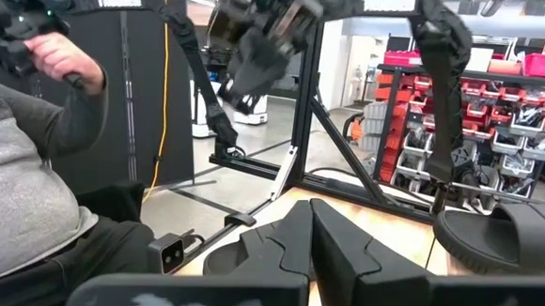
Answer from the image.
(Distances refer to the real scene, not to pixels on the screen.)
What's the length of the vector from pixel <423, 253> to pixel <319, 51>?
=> 47.5 cm
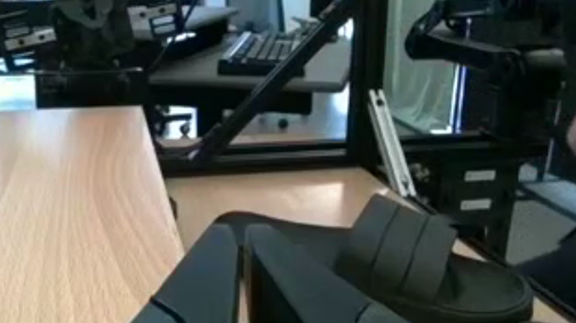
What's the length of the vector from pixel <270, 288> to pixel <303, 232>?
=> 47.8 cm
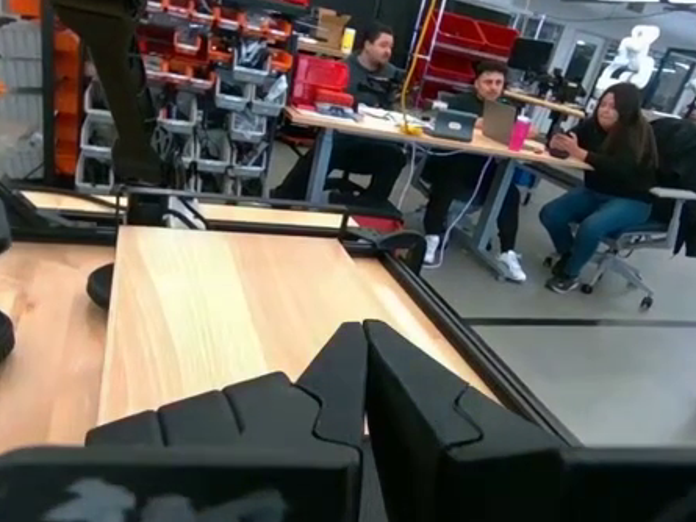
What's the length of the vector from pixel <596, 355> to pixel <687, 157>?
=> 128.0 cm
